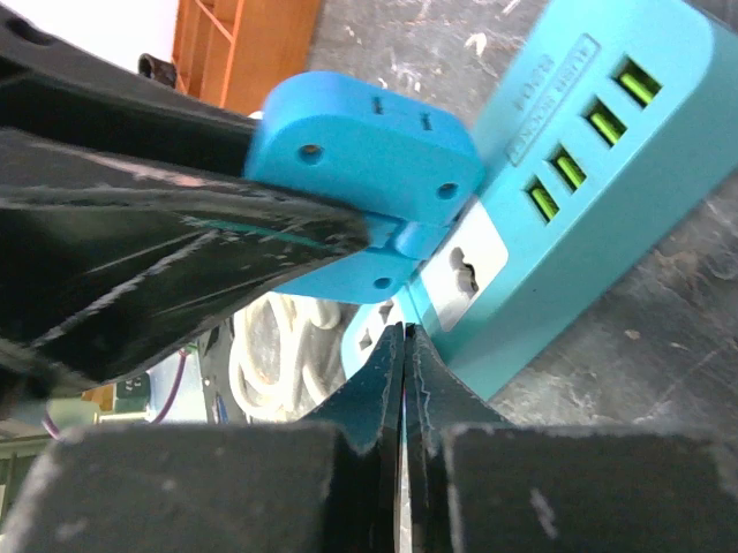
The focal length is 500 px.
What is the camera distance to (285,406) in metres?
0.277

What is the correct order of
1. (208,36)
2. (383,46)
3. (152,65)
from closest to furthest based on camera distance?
(383,46) → (208,36) → (152,65)

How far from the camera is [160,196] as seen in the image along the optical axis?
0.104 m

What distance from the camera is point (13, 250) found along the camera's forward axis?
0.372 feet

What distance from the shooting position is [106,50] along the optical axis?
26.61 inches

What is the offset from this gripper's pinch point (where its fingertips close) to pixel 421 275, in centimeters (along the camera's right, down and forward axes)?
(0.6, -1.7, 0.8)

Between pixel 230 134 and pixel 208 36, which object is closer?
pixel 230 134

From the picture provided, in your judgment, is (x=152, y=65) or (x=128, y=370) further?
(x=152, y=65)

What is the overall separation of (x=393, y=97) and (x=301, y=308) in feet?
0.521

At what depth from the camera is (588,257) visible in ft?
0.380

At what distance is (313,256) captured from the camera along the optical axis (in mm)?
130

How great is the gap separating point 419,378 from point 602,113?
2.73 inches

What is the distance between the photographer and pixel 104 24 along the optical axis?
656mm

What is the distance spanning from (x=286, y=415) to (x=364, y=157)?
0.687ft

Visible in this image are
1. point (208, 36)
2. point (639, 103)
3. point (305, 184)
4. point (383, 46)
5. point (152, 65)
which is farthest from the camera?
point (152, 65)

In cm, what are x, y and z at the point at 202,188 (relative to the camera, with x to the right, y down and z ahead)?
(-3.5, -1.9, 10.8)

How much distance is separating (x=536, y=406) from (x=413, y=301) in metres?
0.051

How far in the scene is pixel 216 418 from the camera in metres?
0.496

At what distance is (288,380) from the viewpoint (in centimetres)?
26.6

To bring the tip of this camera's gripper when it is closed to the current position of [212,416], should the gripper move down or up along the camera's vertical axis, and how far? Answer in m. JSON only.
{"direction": "down", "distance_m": 0.123}

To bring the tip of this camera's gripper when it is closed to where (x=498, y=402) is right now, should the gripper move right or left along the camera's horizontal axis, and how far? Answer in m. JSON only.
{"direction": "right", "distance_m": 0.033}

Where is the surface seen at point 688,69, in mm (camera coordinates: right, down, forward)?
(58, -38, 86)

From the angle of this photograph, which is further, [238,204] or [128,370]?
[128,370]

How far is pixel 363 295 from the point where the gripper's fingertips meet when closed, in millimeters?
19

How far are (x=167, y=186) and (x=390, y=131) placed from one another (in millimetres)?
47

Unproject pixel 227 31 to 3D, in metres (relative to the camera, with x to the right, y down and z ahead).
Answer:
(-0.103, -0.181, 0.376)

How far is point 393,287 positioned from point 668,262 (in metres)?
0.078
